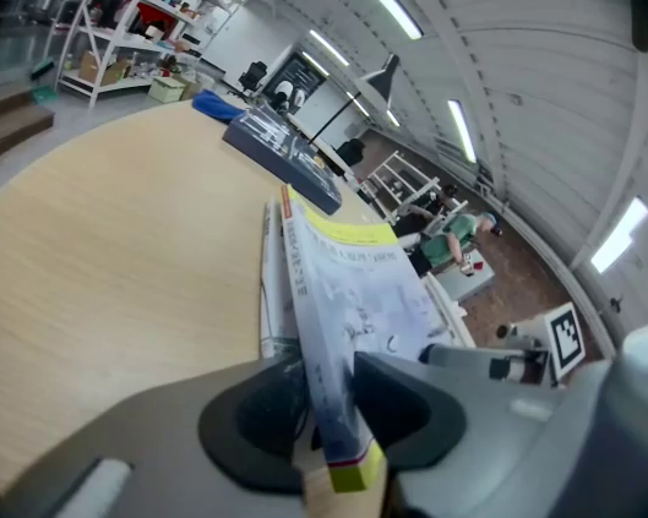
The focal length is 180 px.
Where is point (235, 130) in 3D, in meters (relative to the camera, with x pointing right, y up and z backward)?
(-0.138, 0.202, -0.240)

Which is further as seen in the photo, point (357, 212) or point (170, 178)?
point (357, 212)

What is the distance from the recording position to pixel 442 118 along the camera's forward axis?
2855 millimetres

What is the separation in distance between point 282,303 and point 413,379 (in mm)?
100

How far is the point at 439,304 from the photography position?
1316mm

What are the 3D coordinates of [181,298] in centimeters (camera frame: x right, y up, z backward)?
(-8.6, -2.3, -9.4)

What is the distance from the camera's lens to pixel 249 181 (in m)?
0.234

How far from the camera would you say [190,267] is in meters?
0.110

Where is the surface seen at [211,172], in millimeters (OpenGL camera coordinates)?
(-132, 102, -186)

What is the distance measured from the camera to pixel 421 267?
1698 millimetres

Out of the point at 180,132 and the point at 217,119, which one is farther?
the point at 217,119

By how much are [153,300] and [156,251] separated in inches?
1.38

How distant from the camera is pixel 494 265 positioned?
2.621 metres

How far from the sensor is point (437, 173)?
13.460ft

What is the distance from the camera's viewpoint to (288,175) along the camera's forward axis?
0.311 metres

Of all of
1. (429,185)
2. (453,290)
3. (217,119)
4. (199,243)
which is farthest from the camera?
(429,185)

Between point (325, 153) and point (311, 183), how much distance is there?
1690mm

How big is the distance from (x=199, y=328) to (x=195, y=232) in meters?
0.078

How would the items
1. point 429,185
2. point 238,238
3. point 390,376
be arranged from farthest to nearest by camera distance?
point 429,185
point 238,238
point 390,376

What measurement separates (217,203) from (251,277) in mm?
87

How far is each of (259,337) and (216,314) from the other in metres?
0.032

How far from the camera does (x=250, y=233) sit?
175 millimetres

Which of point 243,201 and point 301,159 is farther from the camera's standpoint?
point 301,159
